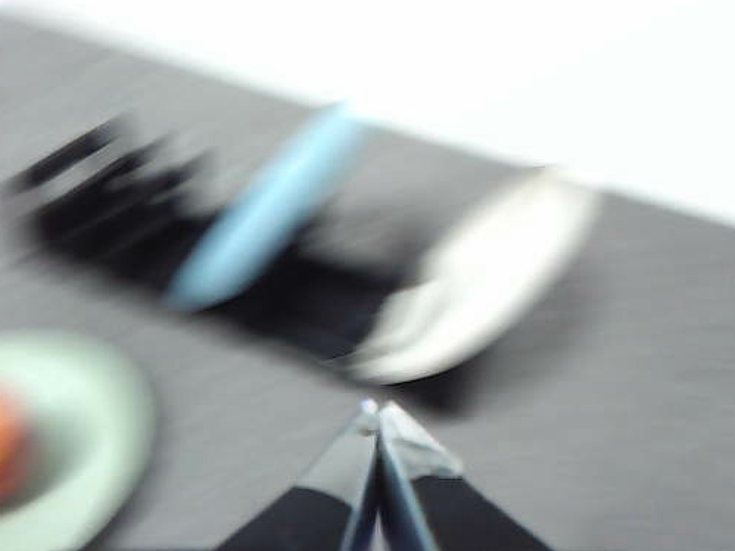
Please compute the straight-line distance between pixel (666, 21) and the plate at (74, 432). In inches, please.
24.8 in
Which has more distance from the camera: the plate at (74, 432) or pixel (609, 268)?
Pixel (609, 268)
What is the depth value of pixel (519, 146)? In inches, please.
30.9 in
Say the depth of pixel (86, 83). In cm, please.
81.8 cm
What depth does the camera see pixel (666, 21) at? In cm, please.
64.6 cm
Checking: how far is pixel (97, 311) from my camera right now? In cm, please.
54.2 cm
